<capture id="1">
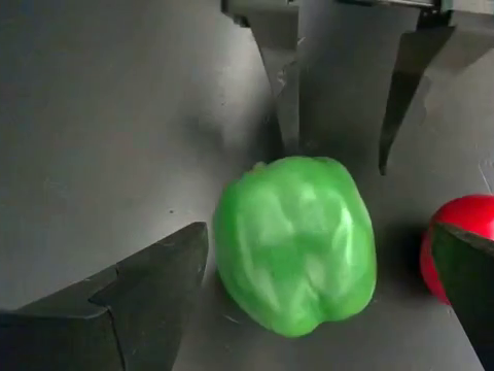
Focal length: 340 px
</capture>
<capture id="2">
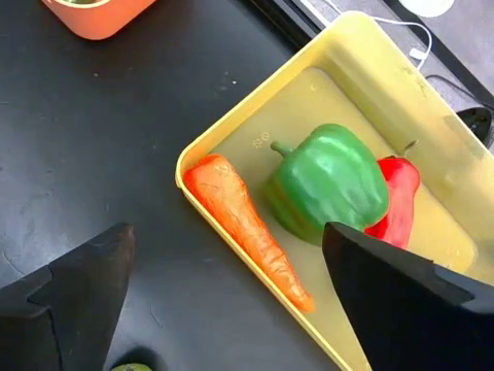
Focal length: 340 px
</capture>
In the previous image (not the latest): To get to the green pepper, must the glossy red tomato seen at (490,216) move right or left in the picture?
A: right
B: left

B

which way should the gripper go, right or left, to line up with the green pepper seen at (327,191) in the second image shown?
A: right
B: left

A

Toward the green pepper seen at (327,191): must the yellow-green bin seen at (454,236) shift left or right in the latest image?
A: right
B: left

B

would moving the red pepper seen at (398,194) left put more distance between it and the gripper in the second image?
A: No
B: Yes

A

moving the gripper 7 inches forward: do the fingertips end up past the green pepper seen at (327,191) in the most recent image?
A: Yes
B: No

A

